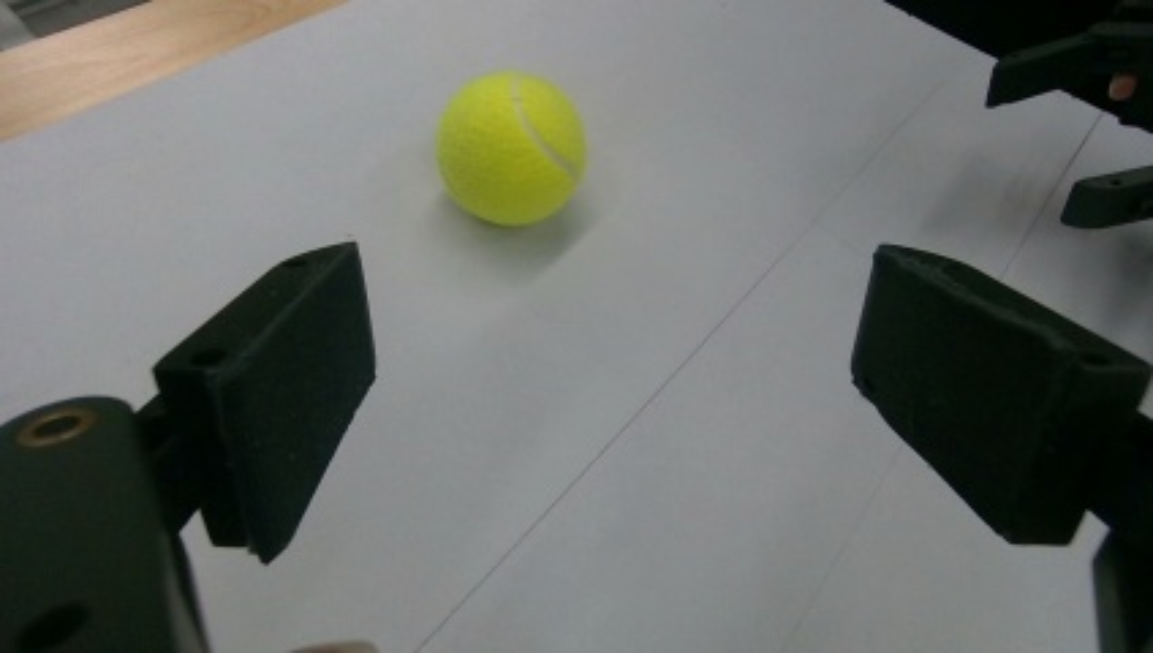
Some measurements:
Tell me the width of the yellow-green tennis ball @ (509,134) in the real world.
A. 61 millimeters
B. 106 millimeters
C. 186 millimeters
A. 61 millimeters

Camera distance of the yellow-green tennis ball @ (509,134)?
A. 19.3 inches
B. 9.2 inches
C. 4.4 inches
B. 9.2 inches

